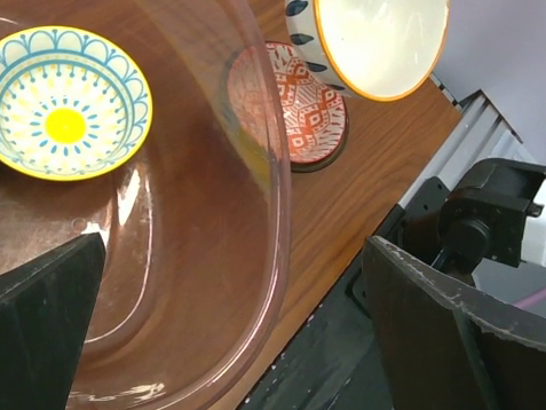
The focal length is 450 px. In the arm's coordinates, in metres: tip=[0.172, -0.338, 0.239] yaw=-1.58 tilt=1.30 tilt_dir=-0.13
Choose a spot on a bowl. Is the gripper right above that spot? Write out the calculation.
Bowl: at (58, 102)
Where the gripper would land: (121, 322)
Gap right in the image ≈ -0.073 m
Gap up in the image ≈ 0.164 m
Image right, in the arm's axes = (cos(yaw), sin(yaw)) = (cos(-1.58), sin(-1.58)) = (-0.009, -1.000)
Image up, in the arm's axes = (-sin(yaw), cos(yaw)) = (1.000, -0.009)
Move = gap right × image right + gap up × image up = -0.073 × (-0.009, -1.000) + 0.164 × (1.000, -0.009) = (0.165, 0.072) m
Goal = tip + move = (0.172, -0.338) + (0.165, 0.072) = (0.337, -0.266) m
Length of the move = √(0.165² + 0.072²) = 0.180 m
Lined up (within 0.02 m)? 0.180 ≥ 0.02, so no
